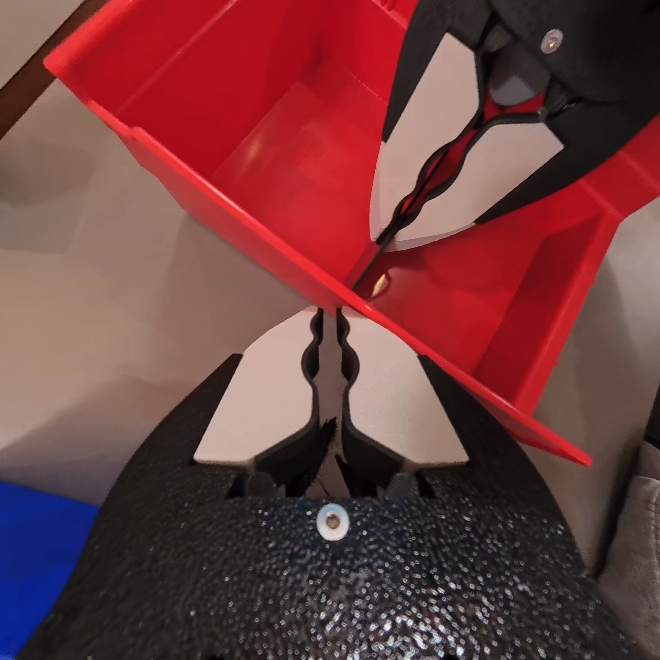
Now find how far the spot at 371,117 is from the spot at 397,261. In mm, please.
128
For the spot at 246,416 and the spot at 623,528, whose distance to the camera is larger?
spot at 623,528
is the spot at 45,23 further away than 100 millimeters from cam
yes
